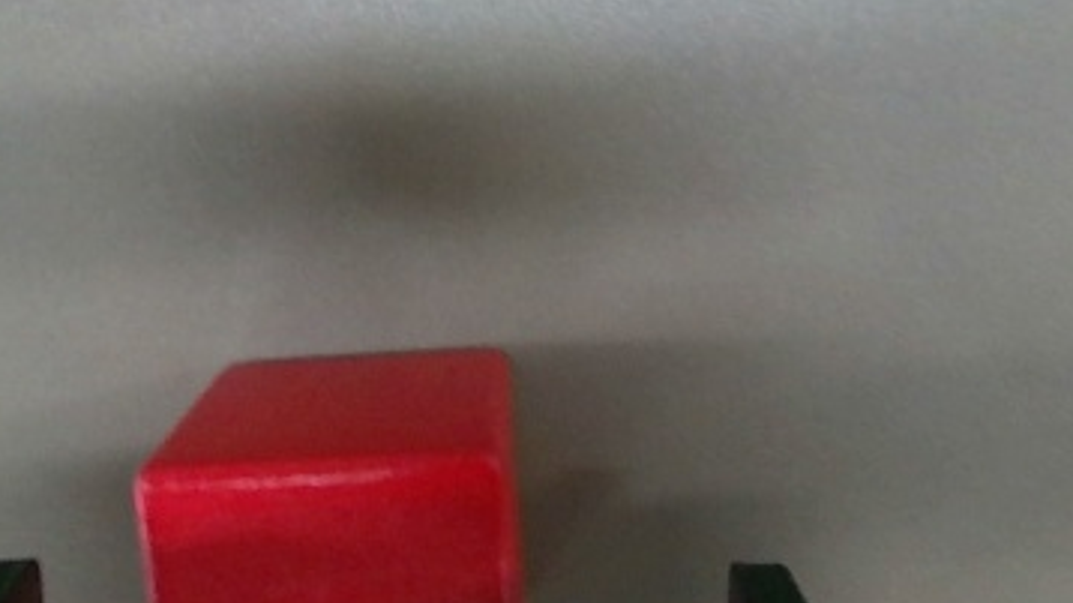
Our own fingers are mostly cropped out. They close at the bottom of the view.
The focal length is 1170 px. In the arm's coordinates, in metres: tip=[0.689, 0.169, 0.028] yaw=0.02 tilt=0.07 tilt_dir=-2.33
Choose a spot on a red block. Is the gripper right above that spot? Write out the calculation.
Red block: at (340, 574)
Where the gripper would land: (389, 590)
Offset right in the image ≈ -0.006 m
Offset up in the image ≈ 0.007 m
Image right, in the arm's axes = (cos(yaw), sin(yaw)) = (cos(0.02), sin(0.02)) = (1.000, 0.020)
Image up, in the arm's axes = (-sin(yaw), cos(yaw)) = (-0.020, 1.000)
Move = offset right * image right + offset up * image up = -0.006 * (1.000, 0.020) + 0.007 * (-0.020, 1.000) = (-0.006, 0.007) m
New position = tip + move = (0.689, 0.169) + (-0.006, 0.007) = (0.683, 0.176) m
Distance to move = sqrt((-0.006)^2 + 0.007^2) = 0.009 m
Lined up (within 0.02 m)? 0.009 < 0.02, so yes
